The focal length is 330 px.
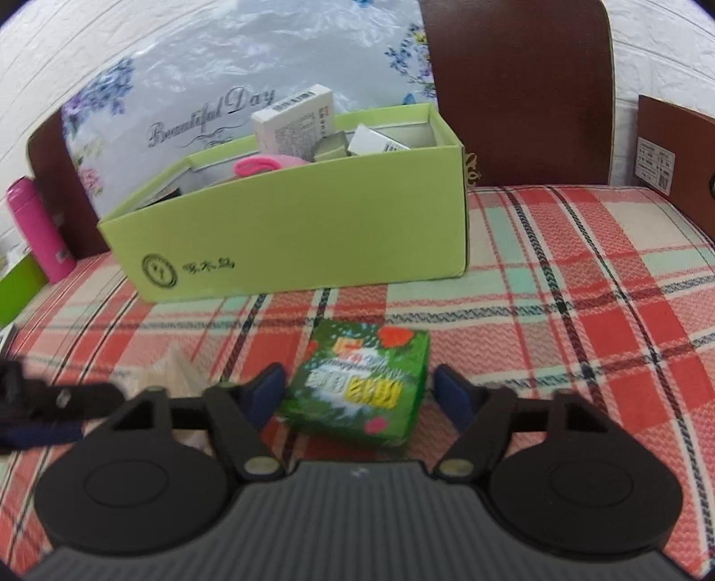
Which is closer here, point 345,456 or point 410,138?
point 345,456

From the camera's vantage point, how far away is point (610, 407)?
0.12 metres

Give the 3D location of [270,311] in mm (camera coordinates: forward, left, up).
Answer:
(222, 59, -15)

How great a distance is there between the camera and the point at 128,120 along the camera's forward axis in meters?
0.30

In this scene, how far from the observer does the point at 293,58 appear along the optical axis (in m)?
0.26

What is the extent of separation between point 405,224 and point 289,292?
9.8 centimetres

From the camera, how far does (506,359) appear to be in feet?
0.53

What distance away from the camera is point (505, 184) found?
32.5cm

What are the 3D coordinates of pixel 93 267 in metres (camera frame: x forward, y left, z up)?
(0.375, 0.389, 0.031)

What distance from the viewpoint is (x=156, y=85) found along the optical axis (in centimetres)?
27.4

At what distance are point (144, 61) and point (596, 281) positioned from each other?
48.6 cm

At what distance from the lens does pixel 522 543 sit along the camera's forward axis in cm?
3.5

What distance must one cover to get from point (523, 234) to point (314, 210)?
0.16 metres

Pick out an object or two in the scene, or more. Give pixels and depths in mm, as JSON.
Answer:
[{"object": "small green packet", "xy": [359, 389], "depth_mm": 126}, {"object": "plaid tablecloth", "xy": [558, 322], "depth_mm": 171}, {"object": "white carton", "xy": [295, 118], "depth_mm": 228}]

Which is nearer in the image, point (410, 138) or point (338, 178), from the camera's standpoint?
point (338, 178)

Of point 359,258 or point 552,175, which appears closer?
point 359,258

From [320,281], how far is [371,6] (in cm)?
26.0

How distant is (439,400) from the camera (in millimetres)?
122
